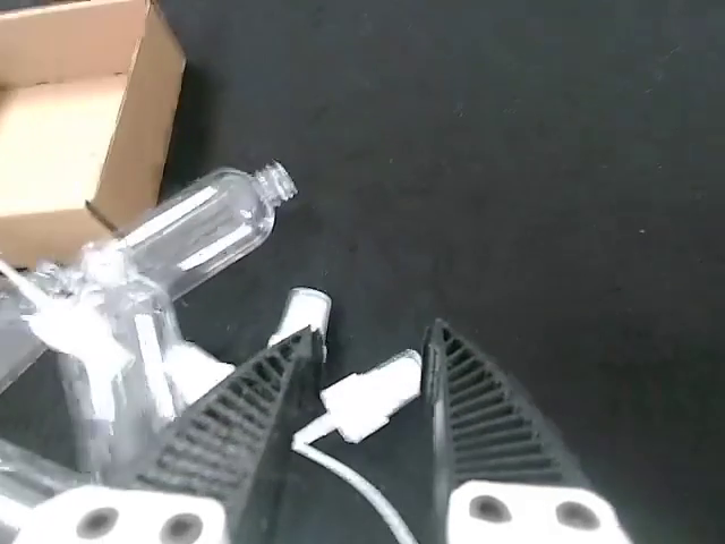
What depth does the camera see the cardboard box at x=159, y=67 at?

29.8 cm

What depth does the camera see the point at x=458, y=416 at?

10.1 cm

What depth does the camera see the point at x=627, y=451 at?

19.5 cm

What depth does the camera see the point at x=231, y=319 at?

24.5 cm

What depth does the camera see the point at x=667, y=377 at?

20.4 cm

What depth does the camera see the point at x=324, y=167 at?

27.5 cm

